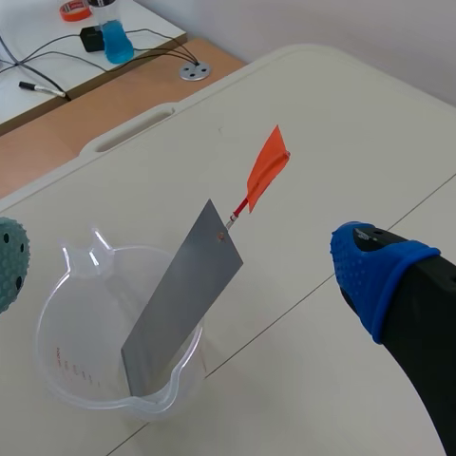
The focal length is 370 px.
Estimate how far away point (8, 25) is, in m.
1.080
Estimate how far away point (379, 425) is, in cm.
23.7
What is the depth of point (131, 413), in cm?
25.6
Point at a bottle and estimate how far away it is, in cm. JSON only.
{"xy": [119, 51], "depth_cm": 89.6}
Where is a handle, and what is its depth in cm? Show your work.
Location: (163, 111)
Edge pixels: (81, 155), (176, 105)
Span in pixels = √((176 - 81)² + (155 - 105)²) = 107 px
Real span ≈ 13.1 cm
Depth = focal length · real span / span in pixels = 370 · 13.1 / 107 = 45.3 cm
